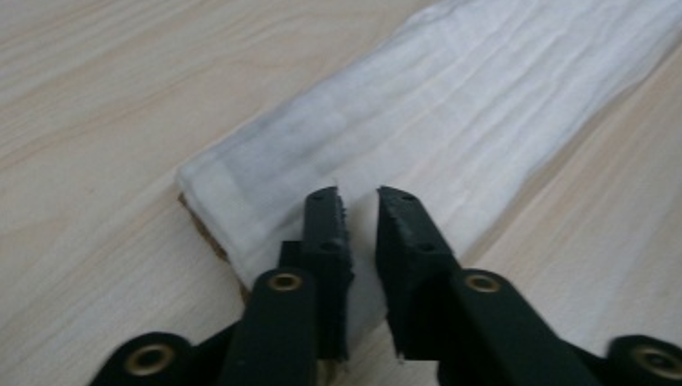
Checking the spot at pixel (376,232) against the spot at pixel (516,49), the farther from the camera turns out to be the spot at pixel (516,49).
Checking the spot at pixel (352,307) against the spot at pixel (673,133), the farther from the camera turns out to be the spot at pixel (673,133).
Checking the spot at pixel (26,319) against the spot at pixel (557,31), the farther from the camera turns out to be the spot at pixel (557,31).
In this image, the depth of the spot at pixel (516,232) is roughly thirteen centimetres.
